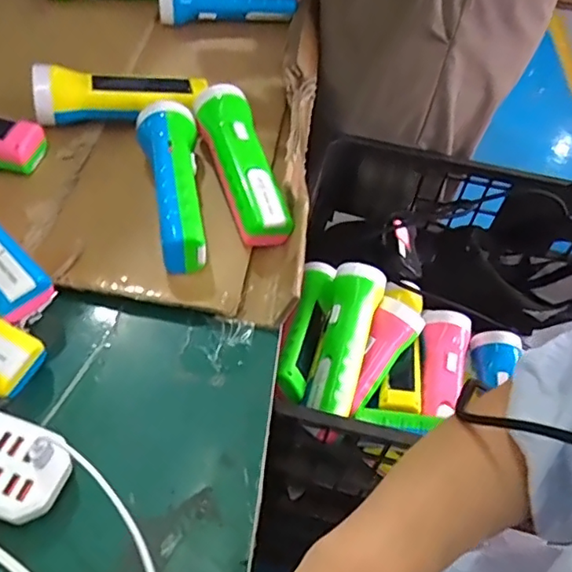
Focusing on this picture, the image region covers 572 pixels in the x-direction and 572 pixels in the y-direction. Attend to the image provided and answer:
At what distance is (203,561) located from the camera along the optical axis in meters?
0.331

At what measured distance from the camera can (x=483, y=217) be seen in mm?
778

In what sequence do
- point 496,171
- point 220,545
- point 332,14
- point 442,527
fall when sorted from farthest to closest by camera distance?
point 496,171, point 332,14, point 220,545, point 442,527

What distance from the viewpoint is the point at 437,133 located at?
70.3cm

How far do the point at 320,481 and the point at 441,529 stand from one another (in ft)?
1.140

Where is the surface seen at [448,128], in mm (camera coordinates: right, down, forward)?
(203, -197, 697)

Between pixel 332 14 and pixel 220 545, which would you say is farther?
pixel 332 14

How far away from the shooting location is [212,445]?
1.240ft

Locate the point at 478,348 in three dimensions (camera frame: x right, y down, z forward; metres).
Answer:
(0.213, 0.069, 0.615)

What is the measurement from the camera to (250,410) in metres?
0.394

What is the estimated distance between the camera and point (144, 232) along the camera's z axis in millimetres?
442

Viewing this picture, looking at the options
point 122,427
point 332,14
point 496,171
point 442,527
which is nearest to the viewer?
point 442,527

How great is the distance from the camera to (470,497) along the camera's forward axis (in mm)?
308

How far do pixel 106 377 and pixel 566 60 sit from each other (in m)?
2.424

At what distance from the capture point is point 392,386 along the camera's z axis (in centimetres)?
57.8

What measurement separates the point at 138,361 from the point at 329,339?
0.212 meters

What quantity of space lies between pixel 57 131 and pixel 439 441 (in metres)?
0.430

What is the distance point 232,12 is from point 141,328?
0.437 m

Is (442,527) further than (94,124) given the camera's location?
No

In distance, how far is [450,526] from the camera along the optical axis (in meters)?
0.298

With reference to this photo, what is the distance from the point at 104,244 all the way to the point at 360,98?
0.399 meters

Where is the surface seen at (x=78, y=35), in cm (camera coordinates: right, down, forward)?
(-24.7, -29.7, 66.1)

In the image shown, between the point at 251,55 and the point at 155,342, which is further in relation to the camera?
the point at 251,55
